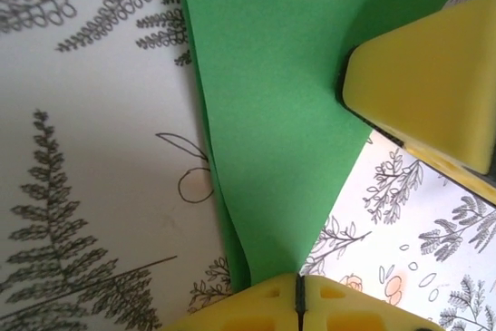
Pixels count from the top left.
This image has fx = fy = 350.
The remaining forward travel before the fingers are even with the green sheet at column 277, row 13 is 1.4 centimeters.
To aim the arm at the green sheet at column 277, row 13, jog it 0.5 centimeters left and 6.8 centimeters up.
